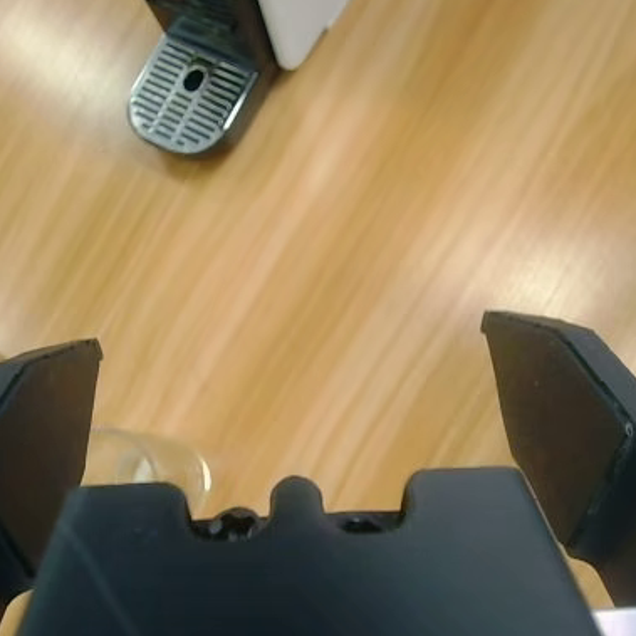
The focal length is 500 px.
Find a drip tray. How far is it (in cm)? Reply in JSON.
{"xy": [188, 93], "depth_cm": 34.6}
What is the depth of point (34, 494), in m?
0.089
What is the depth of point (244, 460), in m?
0.332
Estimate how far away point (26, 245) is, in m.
0.387
